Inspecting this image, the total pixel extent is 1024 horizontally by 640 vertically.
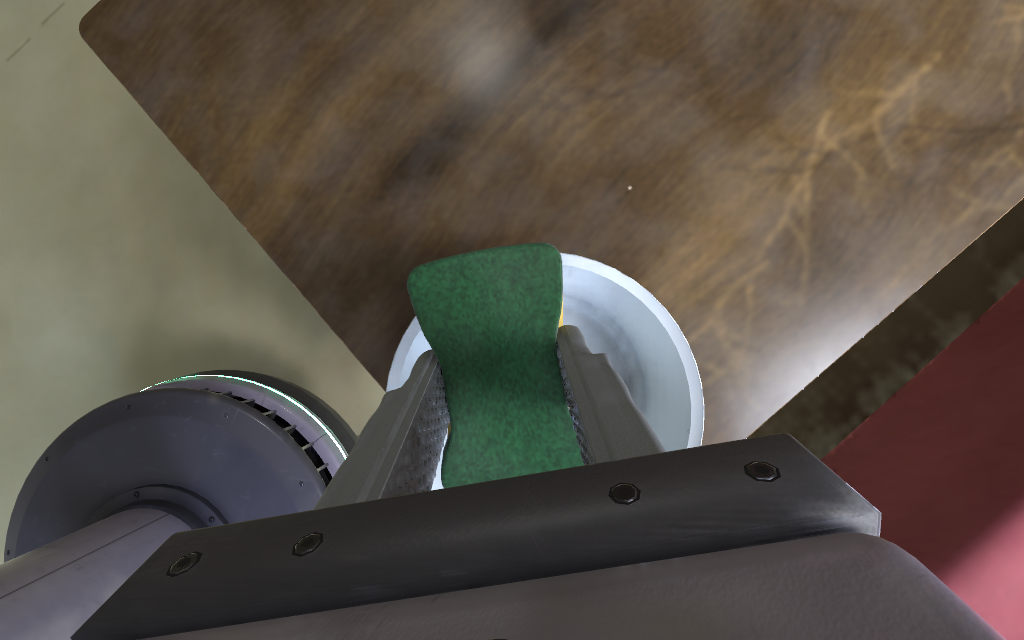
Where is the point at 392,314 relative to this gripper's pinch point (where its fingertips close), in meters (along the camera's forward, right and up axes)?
(0.117, -0.082, 0.023)

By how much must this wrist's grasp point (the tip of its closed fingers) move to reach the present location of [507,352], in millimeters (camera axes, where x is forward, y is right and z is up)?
(-18, 2, 6)

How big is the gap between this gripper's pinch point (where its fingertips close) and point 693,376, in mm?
111

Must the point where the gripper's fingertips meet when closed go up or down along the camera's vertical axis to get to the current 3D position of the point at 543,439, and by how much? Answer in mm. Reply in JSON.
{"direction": "down", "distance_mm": 28}

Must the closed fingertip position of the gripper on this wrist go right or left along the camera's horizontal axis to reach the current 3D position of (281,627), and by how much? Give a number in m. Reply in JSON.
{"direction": "left", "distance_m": 0.025}

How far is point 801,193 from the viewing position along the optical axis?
0.29 meters

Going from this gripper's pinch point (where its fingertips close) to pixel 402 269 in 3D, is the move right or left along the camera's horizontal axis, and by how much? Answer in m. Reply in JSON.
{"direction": "left", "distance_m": 0.075}

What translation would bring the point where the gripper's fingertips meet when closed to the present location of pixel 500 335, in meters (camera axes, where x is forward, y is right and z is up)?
(-0.018, -0.001, 0.013)

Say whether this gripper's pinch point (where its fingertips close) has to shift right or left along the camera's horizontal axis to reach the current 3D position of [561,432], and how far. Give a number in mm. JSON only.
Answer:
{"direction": "right", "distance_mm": 23}

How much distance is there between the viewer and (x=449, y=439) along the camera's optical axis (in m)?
0.17

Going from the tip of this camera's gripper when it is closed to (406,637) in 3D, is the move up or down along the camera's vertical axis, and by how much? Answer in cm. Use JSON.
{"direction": "down", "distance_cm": 1.8}

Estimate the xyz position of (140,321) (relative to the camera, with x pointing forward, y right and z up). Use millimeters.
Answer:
(770, -678, -3)

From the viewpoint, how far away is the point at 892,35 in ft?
0.94

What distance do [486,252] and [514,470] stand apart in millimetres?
87

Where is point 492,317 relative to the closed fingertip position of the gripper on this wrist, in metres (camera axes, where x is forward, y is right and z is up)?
(-0.017, -0.004, 0.020)

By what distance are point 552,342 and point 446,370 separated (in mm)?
43

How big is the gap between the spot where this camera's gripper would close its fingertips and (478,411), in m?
0.03

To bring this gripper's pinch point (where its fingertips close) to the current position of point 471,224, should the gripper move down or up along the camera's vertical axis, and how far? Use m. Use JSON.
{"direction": "up", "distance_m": 0.087}

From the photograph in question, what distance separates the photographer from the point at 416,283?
0.17 m

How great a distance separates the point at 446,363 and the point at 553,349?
4.2 centimetres
